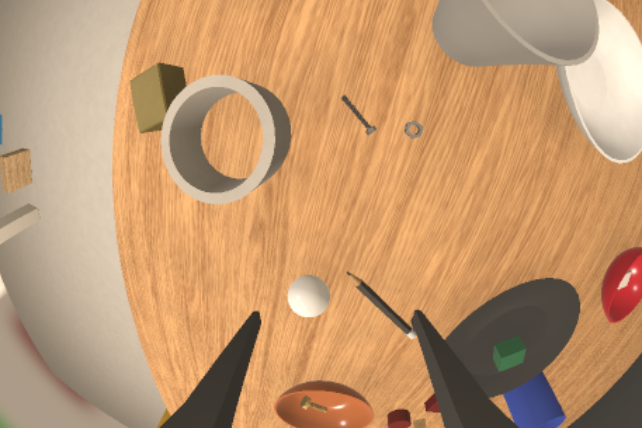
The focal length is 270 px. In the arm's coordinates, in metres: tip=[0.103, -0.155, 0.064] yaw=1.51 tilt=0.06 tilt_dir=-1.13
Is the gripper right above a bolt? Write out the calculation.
Bolt: pixel (358, 115)
Going straight down, the gripper lands at: (343, 227)
Offset right in the picture ≈ 0.011 m
Offset up in the picture ≈ 0.096 m
Picture right, in the arm's axes = (cos(yaw), sin(yaw)) = (cos(1.51), sin(1.51)) = (0.061, 0.998)
Picture up, in the arm's axes = (-sin(yaw), cos(yaw)) = (-0.998, 0.061)
Move = offset right × picture right + offset up × picture up = 0.011 × (0.061, 0.998) + 0.096 × (-0.998, 0.061) = (-0.095, 0.017) m
Target = tip + move = (0.103, -0.155) + (-0.095, 0.017) = (0.008, -0.138) m
Length of the move = √((-0.095)² + 0.017²) = 0.097 m
Lined up (within 0.02 m)? 0.097 ≥ 0.02, so no
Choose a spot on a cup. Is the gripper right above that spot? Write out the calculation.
Cup: pixel (493, 39)
Going straight down, the gripper lands at: (343, 227)
Offset right in the picture ≈ 0.079 m
Offset up in the picture ≈ 0.143 m
Picture right, in the arm's axes = (cos(yaw), sin(yaw)) = (cos(1.51), sin(1.51)) = (0.061, 0.998)
Picture up, in the arm's axes = (-sin(yaw), cos(yaw)) = (-0.998, 0.061)
Move = offset right × picture right + offset up × picture up = 0.079 × (0.061, 0.998) + 0.143 × (-0.998, 0.061) = (-0.138, 0.088) m
Target = tip + move = (0.103, -0.155) + (-0.138, 0.088) = (-0.035, -0.067) m
Length of the move = √((-0.138)² + 0.088²) = 0.164 m
Lined up (within 0.02 m)? 0.164 ≥ 0.02, so no
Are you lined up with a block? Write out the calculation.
Block: pixel (156, 94)
Going straight down, the gripper lands at: (343, 227)
Offset right in the picture ≈ -0.144 m
Offset up in the picture ≈ 0.128 m
Picture right, in the arm's axes = (cos(yaw), sin(yaw)) = (cos(1.51), sin(1.51)) = (0.061, 0.998)
Picture up, in the arm's axes = (-sin(yaw), cos(yaw)) = (-0.998, 0.061)
Move = offset right × picture right + offset up × picture up = -0.144 × (0.061, 0.998) + 0.128 × (-0.998, 0.061) = (-0.137, -0.136) m
Target = tip + move = (0.103, -0.155) + (-0.137, -0.136) = (-0.034, -0.291) m
Length of the move = √((-0.137)² + (-0.136)²) = 0.193 m
Lined up (within 0.02 m)? 0.193 ≥ 0.02, so no
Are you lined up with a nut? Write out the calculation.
Nut: pixel (419, 129)
Going straight down, the gripper lands at: (343, 227)
Offset right in the picture ≈ 0.060 m
Offset up in the picture ≈ 0.087 m
Picture right, in the arm's axes = (cos(yaw), sin(yaw)) = (cos(1.51), sin(1.51)) = (0.061, 0.998)
Picture up, in the arm's axes = (-sin(yaw), cos(yaw)) = (-0.998, 0.061)
Move = offset right × picture right + offset up × picture up = 0.060 × (0.061, 0.998) + 0.087 × (-0.998, 0.061) = (-0.083, 0.065) m
Target = tip + move = (0.103, -0.155) + (-0.083, 0.065) = (0.020, -0.090) m
Length of the move = √((-0.083)² + 0.065²) = 0.105 m
Lined up (within 0.02 m)? 0.105 ≥ 0.02, so no
